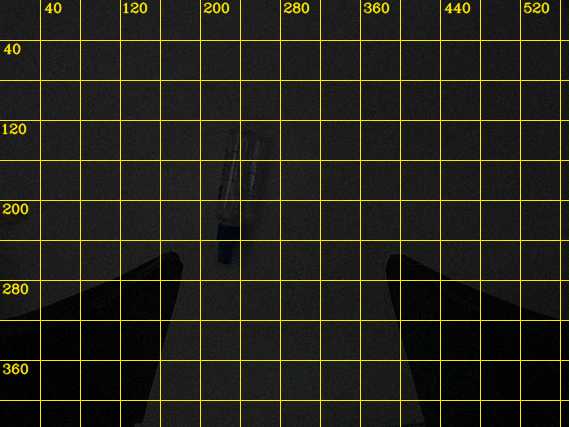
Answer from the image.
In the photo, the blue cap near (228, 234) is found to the left of the gripper.
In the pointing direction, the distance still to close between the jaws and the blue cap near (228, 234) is 12 cm.
